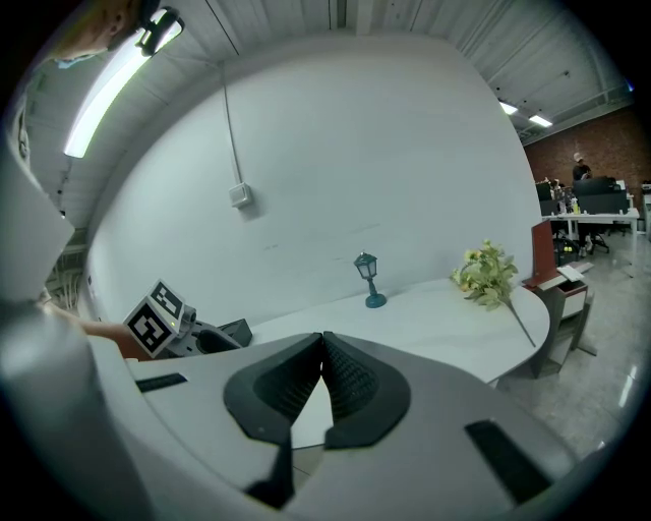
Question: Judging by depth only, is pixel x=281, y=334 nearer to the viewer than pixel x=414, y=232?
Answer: yes

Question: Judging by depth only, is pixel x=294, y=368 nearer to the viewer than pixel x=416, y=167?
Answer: yes

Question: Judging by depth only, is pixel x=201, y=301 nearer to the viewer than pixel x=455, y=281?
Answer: no

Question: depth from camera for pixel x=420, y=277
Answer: ~64.5 cm

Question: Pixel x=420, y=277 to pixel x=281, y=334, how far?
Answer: ~64.3 cm

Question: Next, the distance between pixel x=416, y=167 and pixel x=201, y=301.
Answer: ~130.0 cm

